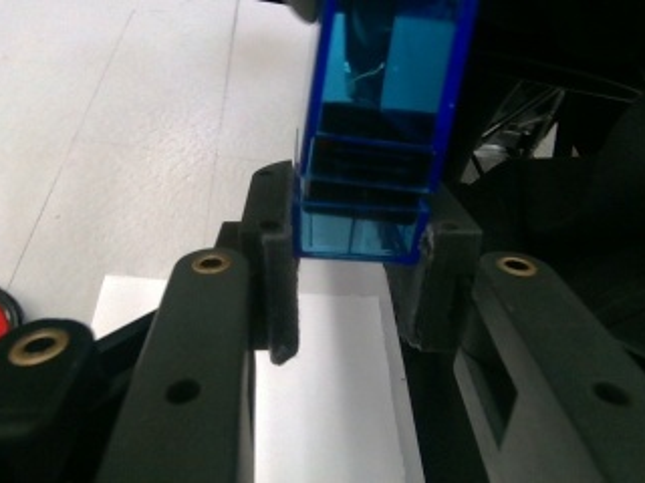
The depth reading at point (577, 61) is 0.34 m.
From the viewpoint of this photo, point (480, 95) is 0.41 m away.
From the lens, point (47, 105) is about 0.29 m away.
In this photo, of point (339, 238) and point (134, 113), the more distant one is point (134, 113).
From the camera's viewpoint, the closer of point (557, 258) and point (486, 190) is point (557, 258).
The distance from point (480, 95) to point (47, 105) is 0.36 m.
